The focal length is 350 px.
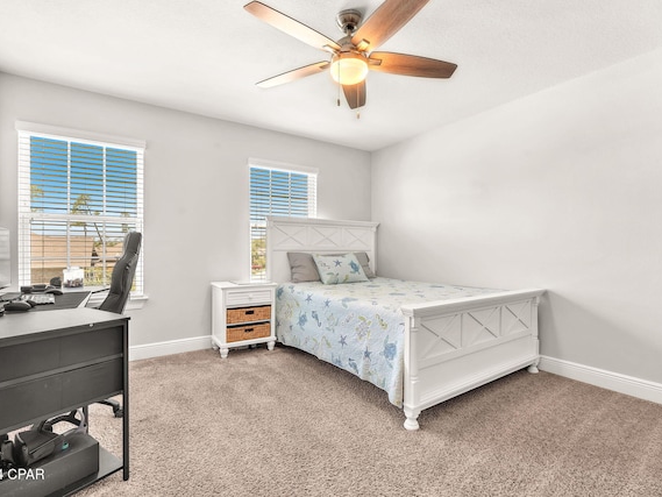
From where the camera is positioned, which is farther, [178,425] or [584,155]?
[584,155]

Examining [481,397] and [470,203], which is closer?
[481,397]

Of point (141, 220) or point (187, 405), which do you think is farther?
point (141, 220)

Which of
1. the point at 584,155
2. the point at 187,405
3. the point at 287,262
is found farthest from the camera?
the point at 287,262

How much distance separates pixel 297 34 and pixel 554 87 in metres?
2.42

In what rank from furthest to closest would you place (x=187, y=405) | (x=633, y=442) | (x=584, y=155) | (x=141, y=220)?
(x=141, y=220), (x=584, y=155), (x=187, y=405), (x=633, y=442)

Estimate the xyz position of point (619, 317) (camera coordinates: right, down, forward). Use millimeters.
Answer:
(2182, 519, 2668)

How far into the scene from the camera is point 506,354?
2821mm

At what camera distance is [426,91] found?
3127 mm

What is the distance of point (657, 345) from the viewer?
97.9 inches

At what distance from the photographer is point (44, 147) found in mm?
2984

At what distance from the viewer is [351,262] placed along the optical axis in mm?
4108

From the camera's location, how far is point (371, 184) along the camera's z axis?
16.5 feet

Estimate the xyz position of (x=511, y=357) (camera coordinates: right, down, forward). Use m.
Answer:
(1.46, 0.89, 2.86)

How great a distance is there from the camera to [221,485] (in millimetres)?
1601

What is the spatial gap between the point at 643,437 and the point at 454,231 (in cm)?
228

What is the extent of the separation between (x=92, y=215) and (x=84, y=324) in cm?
223

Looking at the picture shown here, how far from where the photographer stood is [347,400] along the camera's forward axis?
2482 mm

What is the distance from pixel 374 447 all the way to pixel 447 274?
7.90 feet

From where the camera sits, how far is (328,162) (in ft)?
15.2

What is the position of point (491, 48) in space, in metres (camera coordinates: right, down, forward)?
(1.12, -1.39, 2.46)

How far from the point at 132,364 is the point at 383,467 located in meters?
2.48

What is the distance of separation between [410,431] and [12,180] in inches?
138
